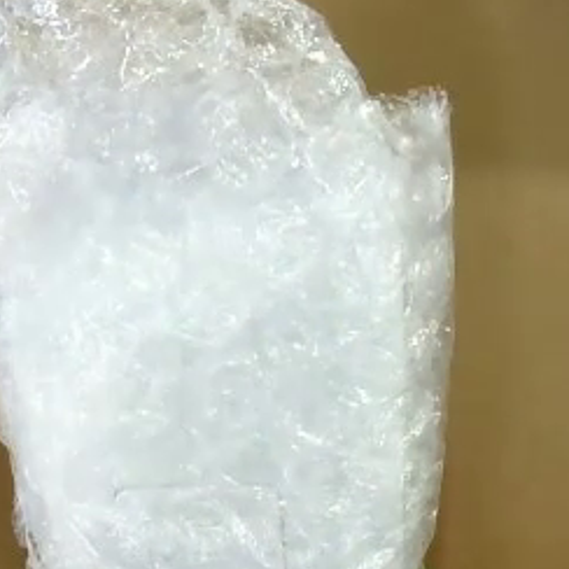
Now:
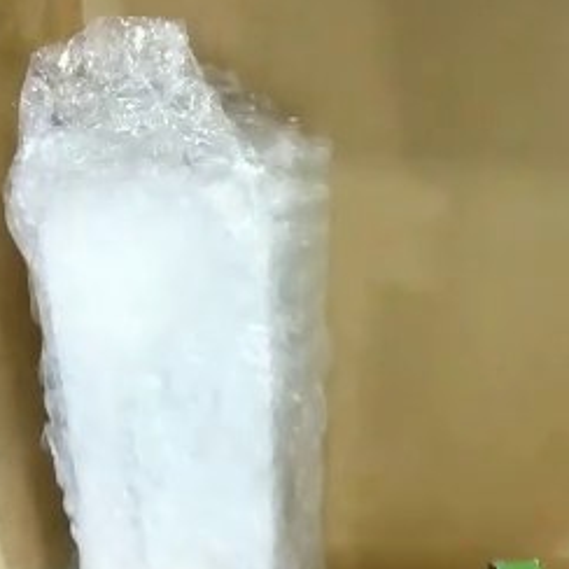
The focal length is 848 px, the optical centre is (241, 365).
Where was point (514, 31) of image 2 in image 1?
[460, 35]
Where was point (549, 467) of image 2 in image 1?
[534, 483]
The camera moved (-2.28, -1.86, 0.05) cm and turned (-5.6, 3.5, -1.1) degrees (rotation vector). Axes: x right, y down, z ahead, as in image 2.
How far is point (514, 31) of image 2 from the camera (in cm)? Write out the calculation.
In image 1: (460, 35)
Lens distortion: too large to triangulate
Estimated depth ≈ 19.4 cm
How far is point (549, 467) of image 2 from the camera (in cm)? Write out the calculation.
In image 1: (534, 483)
Lens distortion: too large to triangulate
Estimated depth ≈ 25.0 cm
